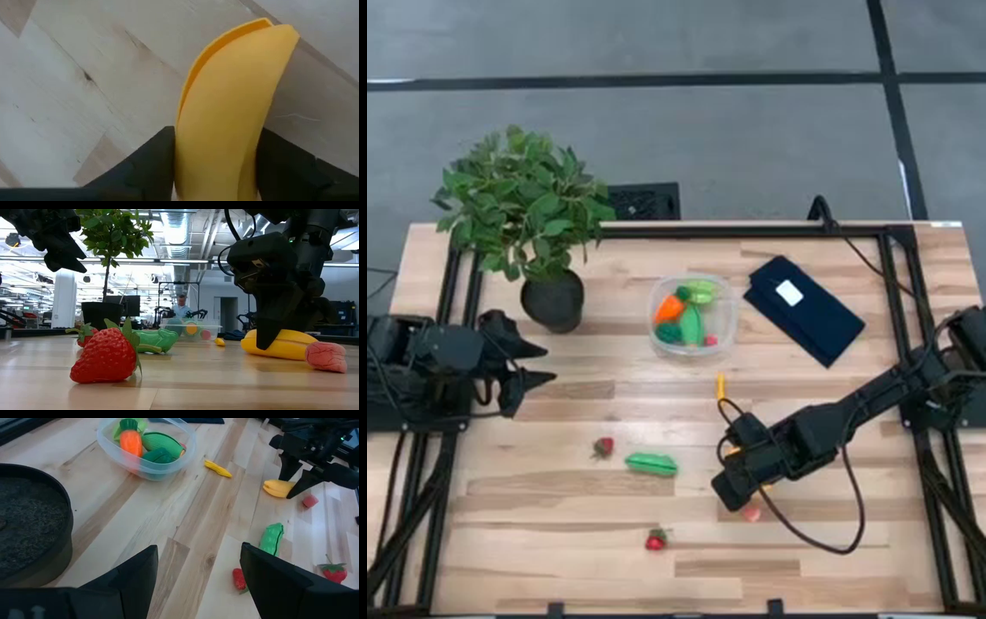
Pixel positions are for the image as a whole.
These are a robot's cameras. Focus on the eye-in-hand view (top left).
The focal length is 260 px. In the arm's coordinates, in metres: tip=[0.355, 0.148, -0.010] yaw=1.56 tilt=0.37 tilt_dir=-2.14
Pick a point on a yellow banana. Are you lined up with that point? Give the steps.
Yellow banana: pixel (227, 107)
Going straight down, the gripper lands at: (213, 135)
Offset right in the picture ≈ 0.009 m
Offset up in the picture ≈ 0.018 m
Picture right, in the arm's axes = (cos(yaw), sin(yaw)) = (cos(1.56), sin(1.56)) = (0.011, 1.000)
Picture up, in the arm's axes = (-sin(yaw), cos(yaw)) = (-1.000, 0.011)
Move = offset right × picture right + offset up × picture up = 0.009 × (0.011, 1.000) + 0.018 × (-1.000, 0.011) = (-0.018, 0.009) m
New position = tip + move = (0.355, 0.148) + (-0.018, 0.009) = (0.337, 0.157) m
Distance to move = √((-0.018)² + 0.009²) = 0.02012 m
Lined up (within 0.02 m)? 0.02012 ≥ 0.02, so no
